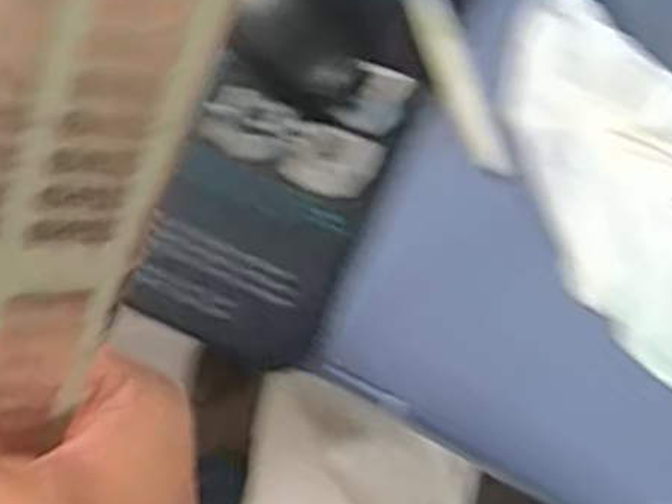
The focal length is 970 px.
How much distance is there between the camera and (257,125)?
0.390 meters

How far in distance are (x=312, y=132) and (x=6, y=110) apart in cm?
19.2

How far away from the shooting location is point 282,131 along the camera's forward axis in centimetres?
38.9

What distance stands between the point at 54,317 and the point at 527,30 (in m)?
0.235

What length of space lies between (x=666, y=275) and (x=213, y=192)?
0.176 meters

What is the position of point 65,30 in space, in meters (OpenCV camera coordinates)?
(-0.059, -0.049, 0.206)

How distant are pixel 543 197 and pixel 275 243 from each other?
106 mm

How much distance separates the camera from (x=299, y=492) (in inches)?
22.09

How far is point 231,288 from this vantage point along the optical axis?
15.09 inches

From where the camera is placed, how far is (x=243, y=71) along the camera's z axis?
0.400 metres

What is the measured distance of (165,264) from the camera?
1.268ft

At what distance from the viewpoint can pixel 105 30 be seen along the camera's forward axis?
211 mm

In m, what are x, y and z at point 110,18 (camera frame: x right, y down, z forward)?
(-0.050, -0.052, 0.210)

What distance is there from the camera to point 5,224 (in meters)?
0.229

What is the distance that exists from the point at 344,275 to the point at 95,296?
0.140m

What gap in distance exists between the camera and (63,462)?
26.7cm

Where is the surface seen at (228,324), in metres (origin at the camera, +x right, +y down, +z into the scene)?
(-0.043, 0.028, 0.387)
